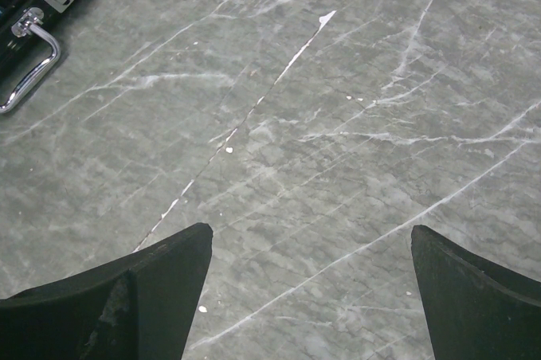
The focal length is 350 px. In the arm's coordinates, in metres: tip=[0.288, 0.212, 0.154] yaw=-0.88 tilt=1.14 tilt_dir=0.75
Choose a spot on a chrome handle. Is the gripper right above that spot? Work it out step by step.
Chrome handle: pixel (26, 27)
Going straight down, the gripper lands at: (339, 258)
Gap right in the image ≈ -0.314 m
Gap up in the image ≈ 0.232 m
Image right, in the arm's axes = (cos(yaw), sin(yaw)) = (cos(-0.88), sin(-0.88)) = (0.637, -0.771)
Image up, in the arm's axes = (-sin(yaw), cos(yaw)) = (0.771, 0.637)
Move = gap right × image right + gap up × image up = -0.314 × (0.637, -0.771) + 0.232 × (0.771, 0.637) = (-0.021, 0.390) m
New position = tip + move = (0.288, 0.212) + (-0.021, 0.390) = (0.267, 0.602) m
Distance to move = √((-0.021)² + 0.390²) = 0.391 m
Lined up (within 0.02 m)? 0.391 ≥ 0.02, so no
